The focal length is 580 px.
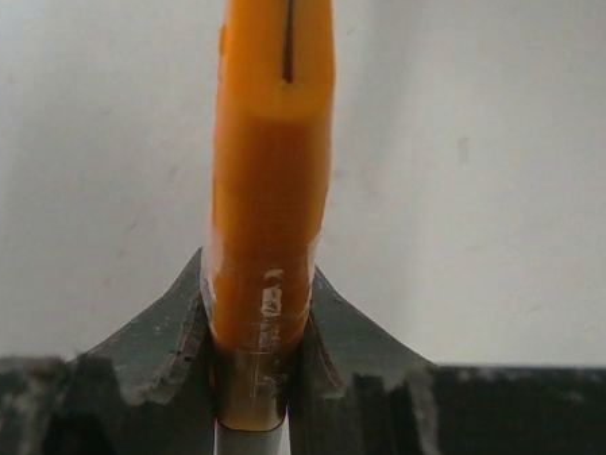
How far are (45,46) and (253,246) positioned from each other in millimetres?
292

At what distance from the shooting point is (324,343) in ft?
0.29

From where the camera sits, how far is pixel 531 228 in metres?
0.23

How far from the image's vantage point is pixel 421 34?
249 millimetres

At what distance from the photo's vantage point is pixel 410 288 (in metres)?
0.24

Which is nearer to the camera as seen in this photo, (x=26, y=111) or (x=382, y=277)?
(x=382, y=277)

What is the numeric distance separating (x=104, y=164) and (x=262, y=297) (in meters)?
0.24

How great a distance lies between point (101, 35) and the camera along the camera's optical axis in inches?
11.65

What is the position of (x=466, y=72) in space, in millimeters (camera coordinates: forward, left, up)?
(242, -67, 64)

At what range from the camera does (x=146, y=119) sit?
28.4 centimetres

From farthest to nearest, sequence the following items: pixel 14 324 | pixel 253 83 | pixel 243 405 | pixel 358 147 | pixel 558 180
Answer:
pixel 14 324
pixel 358 147
pixel 558 180
pixel 243 405
pixel 253 83

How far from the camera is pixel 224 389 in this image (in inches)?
3.73

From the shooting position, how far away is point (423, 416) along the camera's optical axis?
3.5 cm

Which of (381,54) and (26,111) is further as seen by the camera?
(26,111)

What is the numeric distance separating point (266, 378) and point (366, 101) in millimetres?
182

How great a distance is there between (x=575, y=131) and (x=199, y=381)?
7.91 inches

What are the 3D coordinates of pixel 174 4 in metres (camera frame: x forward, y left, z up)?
(0.285, 0.065, 0.113)

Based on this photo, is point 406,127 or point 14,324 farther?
point 14,324

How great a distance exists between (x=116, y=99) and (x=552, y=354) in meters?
0.23

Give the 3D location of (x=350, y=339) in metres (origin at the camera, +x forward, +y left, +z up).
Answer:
(0.090, -0.007, -0.017)

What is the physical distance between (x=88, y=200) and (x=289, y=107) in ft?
0.84

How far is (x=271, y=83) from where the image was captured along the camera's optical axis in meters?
0.06

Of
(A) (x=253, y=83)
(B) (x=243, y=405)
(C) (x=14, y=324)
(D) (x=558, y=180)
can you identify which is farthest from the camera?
(C) (x=14, y=324)
